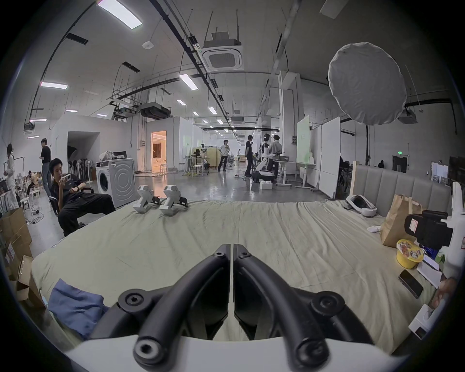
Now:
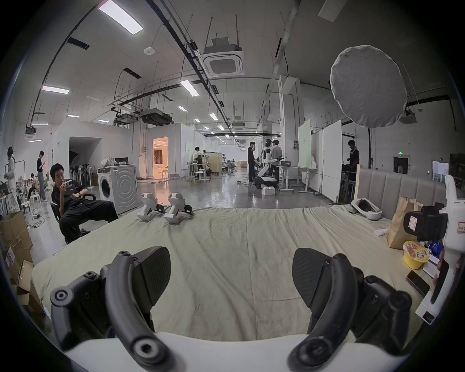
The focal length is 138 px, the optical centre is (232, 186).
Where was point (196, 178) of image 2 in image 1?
[194, 171]
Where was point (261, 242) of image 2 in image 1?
[252, 234]
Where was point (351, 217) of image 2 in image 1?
[345, 213]
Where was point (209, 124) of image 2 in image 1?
[208, 118]
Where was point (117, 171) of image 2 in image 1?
[115, 165]
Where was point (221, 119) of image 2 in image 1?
[221, 113]
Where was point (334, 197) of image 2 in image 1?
[331, 194]
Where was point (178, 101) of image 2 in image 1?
[177, 95]
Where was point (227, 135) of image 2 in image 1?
[226, 129]
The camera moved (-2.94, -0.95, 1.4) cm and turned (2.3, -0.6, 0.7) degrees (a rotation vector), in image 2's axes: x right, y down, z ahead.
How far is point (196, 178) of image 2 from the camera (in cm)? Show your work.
Match in image 1: (194, 171)
Lens distortion: small
Without the rotation = (194, 171) rotated by (-2.3, 0.6, -0.7) degrees = (196, 177)
Shift in y = 177 - 178 = -1 px, too small to triangulate
Estimated depth ≈ 598.2 cm
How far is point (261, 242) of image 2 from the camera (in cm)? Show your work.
Match in image 1: (252, 234)
Lens distortion: small
Without the rotation = (252, 234) rotated by (-2.3, 0.6, -0.7) degrees = (254, 240)
Shift in x = 254 - 261 = -7 px, too small to triangulate
Estimated depth ≈ 57.9 cm
